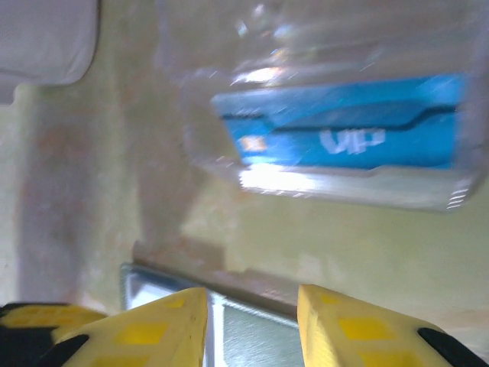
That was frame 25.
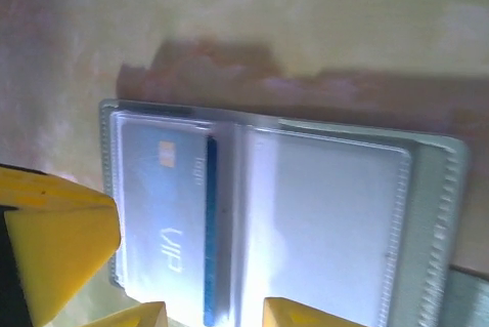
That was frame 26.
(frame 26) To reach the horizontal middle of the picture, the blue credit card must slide right.
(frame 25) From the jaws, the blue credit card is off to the right as seen in the photo.
